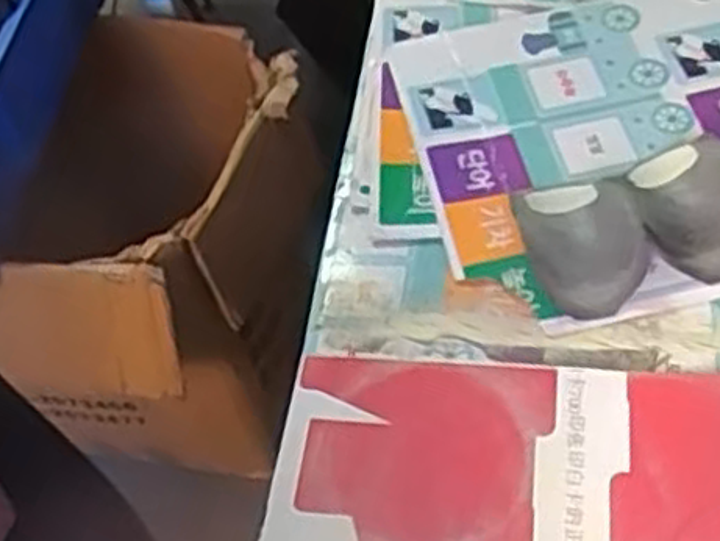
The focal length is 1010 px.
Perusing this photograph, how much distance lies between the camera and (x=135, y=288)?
3.868 ft

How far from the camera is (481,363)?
0.837 metres

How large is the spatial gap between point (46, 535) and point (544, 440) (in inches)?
17.49

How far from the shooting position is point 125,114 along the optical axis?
1515 mm

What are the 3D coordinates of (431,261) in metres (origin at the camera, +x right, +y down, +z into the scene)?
(0.065, -0.008, 0.915)

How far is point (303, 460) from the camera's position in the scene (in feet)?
2.624

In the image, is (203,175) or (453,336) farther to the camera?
(203,175)

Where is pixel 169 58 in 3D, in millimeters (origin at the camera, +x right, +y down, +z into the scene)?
(-278, -309, 1482)

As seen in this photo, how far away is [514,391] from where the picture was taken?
815 mm

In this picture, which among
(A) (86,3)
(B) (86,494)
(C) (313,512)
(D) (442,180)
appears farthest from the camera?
(A) (86,3)

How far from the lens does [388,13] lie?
1.116 m

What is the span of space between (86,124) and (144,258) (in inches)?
16.44

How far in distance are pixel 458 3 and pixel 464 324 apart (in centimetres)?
44.9

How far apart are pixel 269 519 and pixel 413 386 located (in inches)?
6.24

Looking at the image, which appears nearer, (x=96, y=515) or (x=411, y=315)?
(x=96, y=515)

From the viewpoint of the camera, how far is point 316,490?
2.552 feet

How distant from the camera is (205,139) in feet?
4.875

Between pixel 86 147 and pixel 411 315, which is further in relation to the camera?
pixel 86 147

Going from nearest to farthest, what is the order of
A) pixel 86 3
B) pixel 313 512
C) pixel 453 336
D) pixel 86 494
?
pixel 86 494 < pixel 313 512 < pixel 453 336 < pixel 86 3

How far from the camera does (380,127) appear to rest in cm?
102.0

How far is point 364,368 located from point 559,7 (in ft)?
1.640

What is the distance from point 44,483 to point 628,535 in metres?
0.453

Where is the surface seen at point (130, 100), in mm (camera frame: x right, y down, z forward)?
(-341, -252, 1512)
